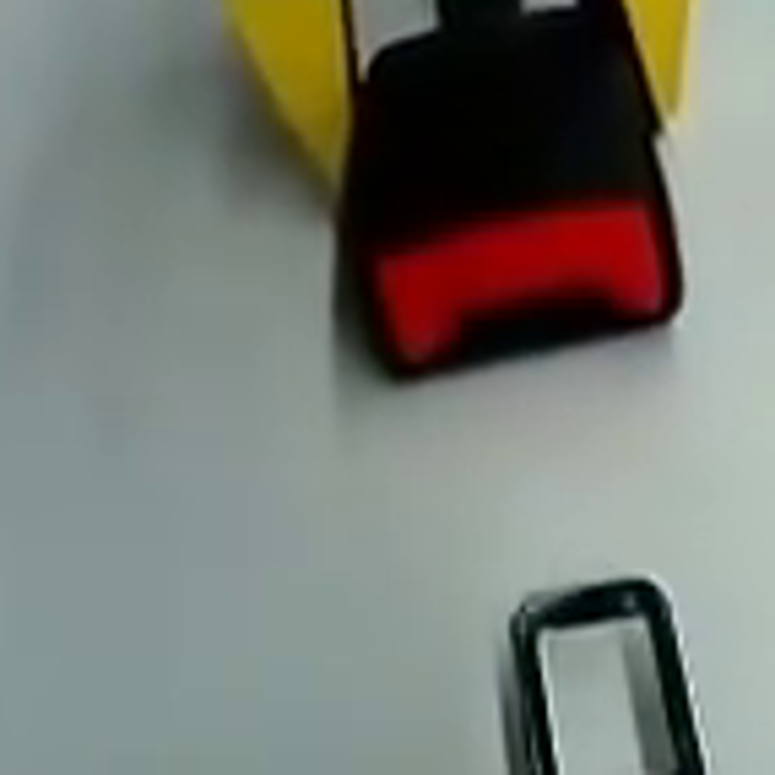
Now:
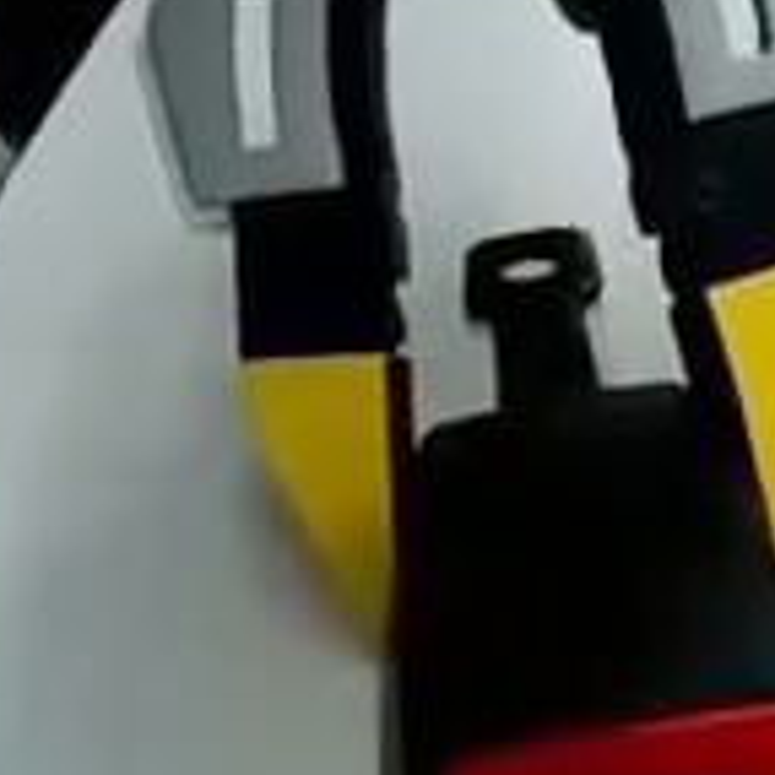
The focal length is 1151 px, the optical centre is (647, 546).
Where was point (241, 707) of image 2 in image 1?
[219, 251]
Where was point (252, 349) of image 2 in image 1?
out of view
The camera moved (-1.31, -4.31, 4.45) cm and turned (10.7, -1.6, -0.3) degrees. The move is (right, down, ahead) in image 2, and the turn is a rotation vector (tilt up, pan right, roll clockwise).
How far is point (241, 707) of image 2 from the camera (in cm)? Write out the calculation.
Same point in image 1: (219, 251)
Lens distortion: too large to triangulate
Depth by eye ≈ 17.0 cm
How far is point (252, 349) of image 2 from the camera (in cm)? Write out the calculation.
Same point in image 1: out of view, so can't triangulate
Depth by eye ≈ 15.7 cm
